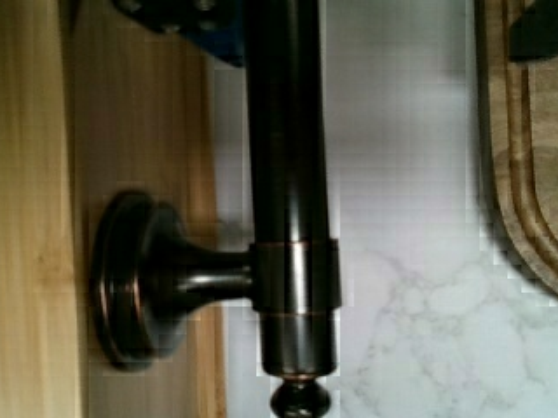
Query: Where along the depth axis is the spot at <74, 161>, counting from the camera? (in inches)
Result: 4.4 inches
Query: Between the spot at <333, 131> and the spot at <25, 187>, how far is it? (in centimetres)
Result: 14.7 centimetres
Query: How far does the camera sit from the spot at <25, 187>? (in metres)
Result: 0.110 metres
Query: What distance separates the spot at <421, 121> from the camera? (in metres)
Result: 0.227 metres
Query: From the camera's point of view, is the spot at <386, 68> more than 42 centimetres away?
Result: No
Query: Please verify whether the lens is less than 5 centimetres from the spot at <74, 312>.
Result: No
